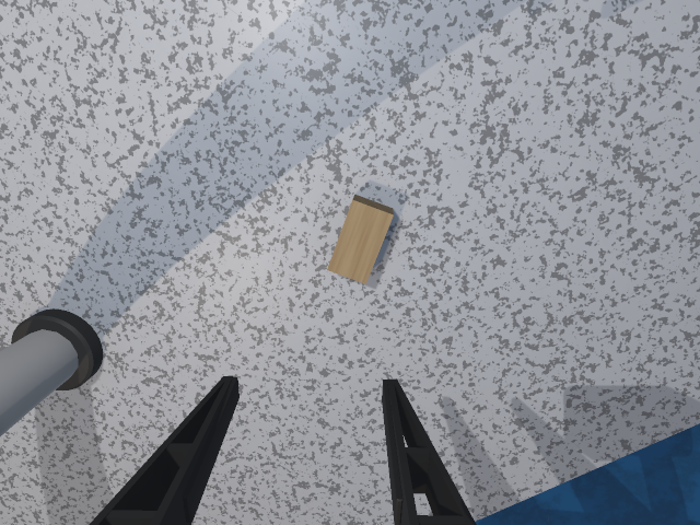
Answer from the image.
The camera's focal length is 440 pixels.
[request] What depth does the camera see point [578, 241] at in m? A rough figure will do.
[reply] 0.41 m
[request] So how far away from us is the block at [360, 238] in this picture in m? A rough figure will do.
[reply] 0.39 m
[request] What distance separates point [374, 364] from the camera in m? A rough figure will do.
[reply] 0.46 m
